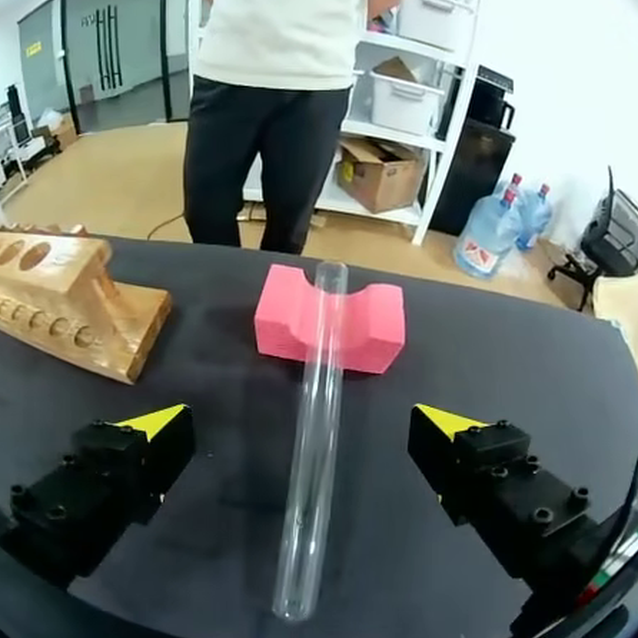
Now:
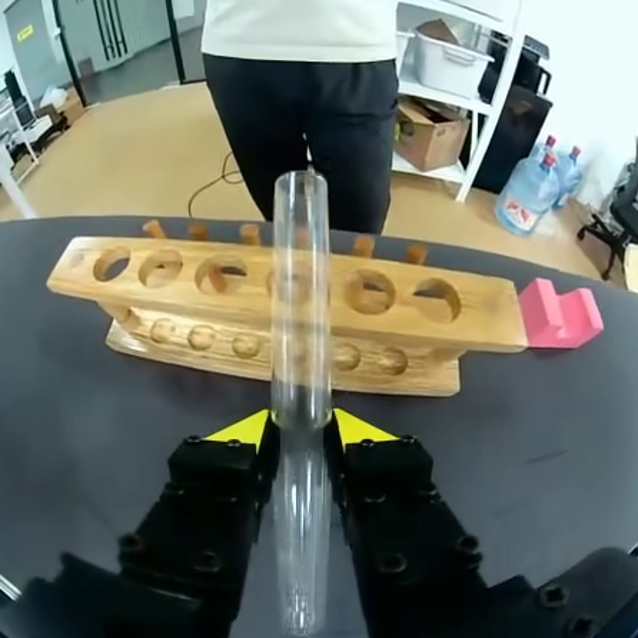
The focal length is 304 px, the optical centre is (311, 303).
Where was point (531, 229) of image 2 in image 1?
[492, 271]
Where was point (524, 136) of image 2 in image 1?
[486, 175]
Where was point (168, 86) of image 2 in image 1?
[155, 123]
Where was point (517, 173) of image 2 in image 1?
[475, 212]
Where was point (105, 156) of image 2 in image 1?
[86, 185]
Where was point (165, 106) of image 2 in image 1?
[149, 142]
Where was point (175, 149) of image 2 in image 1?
[147, 185]
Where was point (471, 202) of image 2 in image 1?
[428, 245]
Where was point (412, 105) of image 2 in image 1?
[366, 145]
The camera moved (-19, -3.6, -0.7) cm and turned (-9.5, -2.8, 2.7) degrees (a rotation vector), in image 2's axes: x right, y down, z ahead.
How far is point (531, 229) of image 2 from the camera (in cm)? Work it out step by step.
Match in image 1: (492, 271)
Lens distortion: too large to triangulate
Depth ≈ 126.1 cm
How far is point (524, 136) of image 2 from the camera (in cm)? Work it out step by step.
Match in image 1: (486, 175)
Lens distortion: too large to triangulate
Depth ≈ 110.3 cm
